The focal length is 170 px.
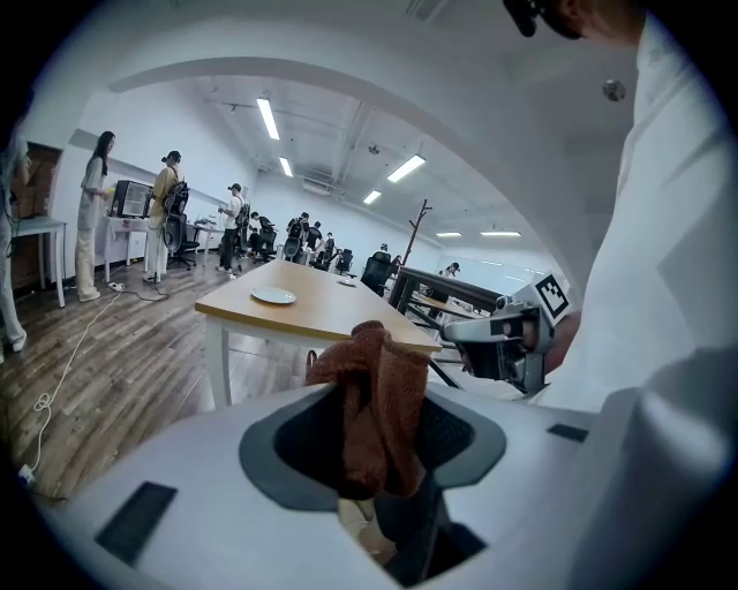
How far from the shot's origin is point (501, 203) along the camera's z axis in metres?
3.123

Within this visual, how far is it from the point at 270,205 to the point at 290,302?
5.373 m

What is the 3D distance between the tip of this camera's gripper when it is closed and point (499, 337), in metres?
0.142

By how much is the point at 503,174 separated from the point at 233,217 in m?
3.787

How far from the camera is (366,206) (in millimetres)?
5168

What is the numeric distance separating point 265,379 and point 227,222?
2.919 meters

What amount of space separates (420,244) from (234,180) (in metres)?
5.571

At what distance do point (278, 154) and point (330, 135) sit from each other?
1589 mm

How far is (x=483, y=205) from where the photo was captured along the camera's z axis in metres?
3.504

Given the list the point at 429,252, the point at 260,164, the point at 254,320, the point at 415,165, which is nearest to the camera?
the point at 254,320

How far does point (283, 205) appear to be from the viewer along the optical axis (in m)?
4.541

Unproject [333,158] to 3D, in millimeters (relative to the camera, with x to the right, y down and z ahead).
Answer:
(-865, -3285, 3567)

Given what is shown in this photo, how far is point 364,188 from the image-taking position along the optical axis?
4.790 m

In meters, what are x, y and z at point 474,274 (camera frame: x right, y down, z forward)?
(3.100, -0.542, 4.669)

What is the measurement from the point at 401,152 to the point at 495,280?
12.883 ft

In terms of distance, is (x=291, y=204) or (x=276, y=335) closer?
(x=276, y=335)

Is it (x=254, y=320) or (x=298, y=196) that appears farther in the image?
(x=298, y=196)

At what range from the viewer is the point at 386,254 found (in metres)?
2.701

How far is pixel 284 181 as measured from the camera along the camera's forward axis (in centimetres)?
438.2

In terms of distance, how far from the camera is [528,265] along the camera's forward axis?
3.511 metres

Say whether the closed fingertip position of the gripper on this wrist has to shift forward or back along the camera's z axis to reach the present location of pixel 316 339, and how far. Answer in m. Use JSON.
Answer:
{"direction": "forward", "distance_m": 0.351}

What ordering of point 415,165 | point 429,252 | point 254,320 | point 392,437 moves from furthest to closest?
1. point 429,252
2. point 415,165
3. point 254,320
4. point 392,437

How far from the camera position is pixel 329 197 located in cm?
486.3

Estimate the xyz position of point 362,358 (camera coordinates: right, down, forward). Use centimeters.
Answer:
(-0.4, 3.7, 9.4)

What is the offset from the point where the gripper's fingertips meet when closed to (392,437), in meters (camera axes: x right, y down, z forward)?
(0.004, 0.021, -0.036)

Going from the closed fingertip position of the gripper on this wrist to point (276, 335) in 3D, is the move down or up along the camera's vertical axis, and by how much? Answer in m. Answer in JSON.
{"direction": "down", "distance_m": 0.059}

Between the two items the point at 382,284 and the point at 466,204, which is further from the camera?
the point at 466,204
